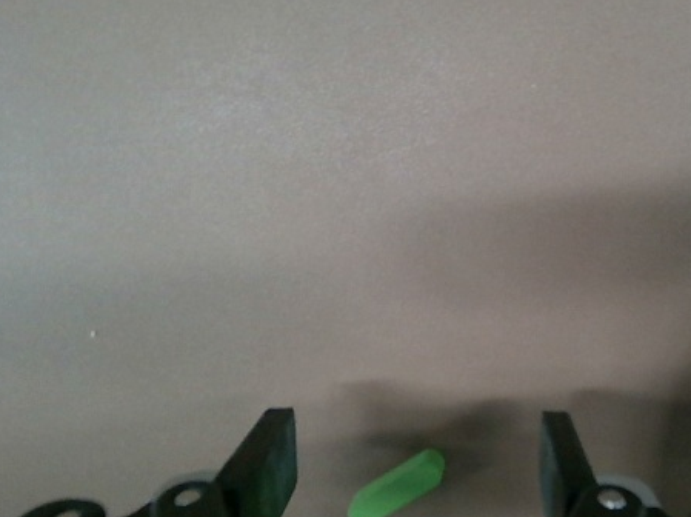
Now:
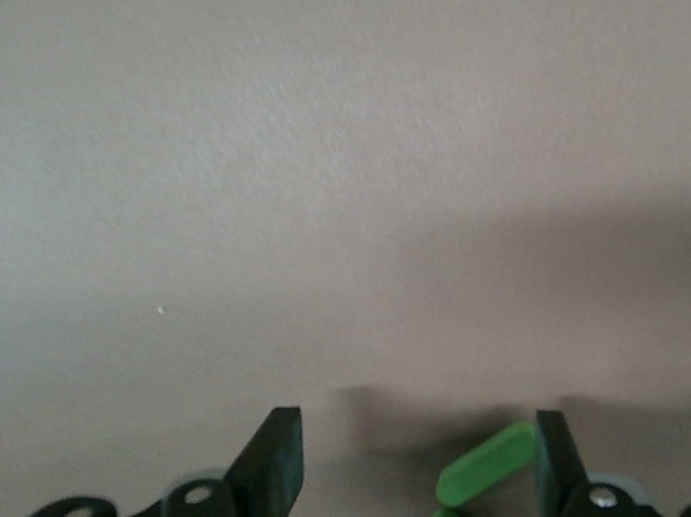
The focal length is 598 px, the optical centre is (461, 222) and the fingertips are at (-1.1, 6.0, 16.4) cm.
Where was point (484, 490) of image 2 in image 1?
[394, 511]
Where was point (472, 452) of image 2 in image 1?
[388, 474]
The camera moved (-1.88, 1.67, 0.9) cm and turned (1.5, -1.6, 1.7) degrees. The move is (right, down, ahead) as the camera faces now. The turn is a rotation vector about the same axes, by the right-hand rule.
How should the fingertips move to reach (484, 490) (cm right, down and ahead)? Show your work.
In image 1: (394, 511)
Lens distortion: small
With the camera's turn undone = (394, 511) rotated by (-1.5, 1.6, -1.7) degrees = (419, 531)
Shift in x = 419 - 484 = -65 px
Pixels from centre = 419 - 461 = -42 px
Depth = (focal length × move right - pixels from centre × move ahead) / shift = (598 × (-1.88) - (-42) × 0.9) / (-65) = (-1124.24 - (-37.8)) / (-65) = -1086.44 / (-65) = 16.7 cm
Right of the camera = (x - centre x) × depth / focal length = (484 - 461) × 16.7 / 598 = 0.6 cm
Down from the camera = (y - centre y) × depth / focal length = (490 - 222) × 16.7 / 598 = 7.5 cm
From the fingertips = (right, down, depth) - fingertips = (0.6, 7.5, 16.7) - (-1.1, 6.0, 16.4) = (1.7, 1.5, 0.3) cm
Between the fingers? maybe
